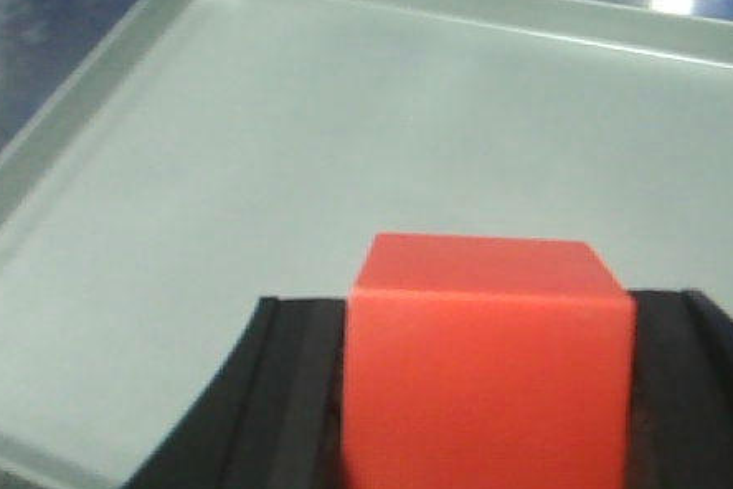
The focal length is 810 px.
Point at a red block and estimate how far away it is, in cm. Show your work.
Location: (487, 360)
Endpoints: (344, 393), (628, 393)
Apparent span = 628 - 344 = 284 px
Physical span ≈ 3.3 cm
Distance from the camera = focal length · physical span / apparent span = 810 · 3.3 / 284 = 9.4 cm
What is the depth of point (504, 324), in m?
0.093
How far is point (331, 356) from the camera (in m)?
0.099
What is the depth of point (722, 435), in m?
0.088
